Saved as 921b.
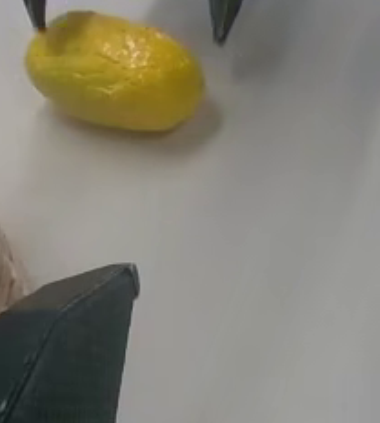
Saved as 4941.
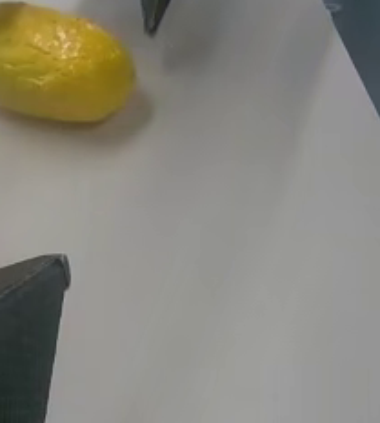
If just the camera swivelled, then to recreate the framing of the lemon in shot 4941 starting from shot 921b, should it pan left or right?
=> Right
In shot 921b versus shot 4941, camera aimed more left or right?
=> Left
